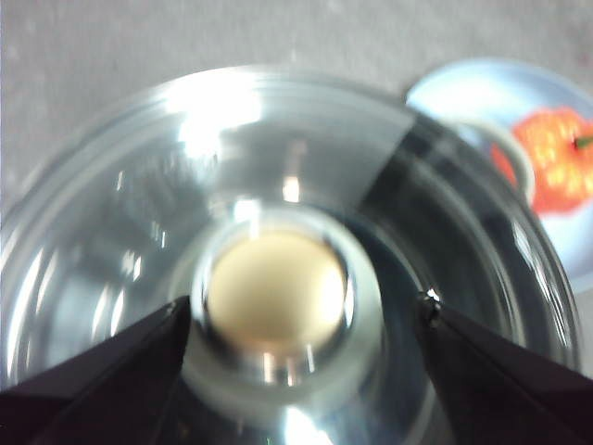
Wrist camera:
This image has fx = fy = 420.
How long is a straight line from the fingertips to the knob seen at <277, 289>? 21 millimeters
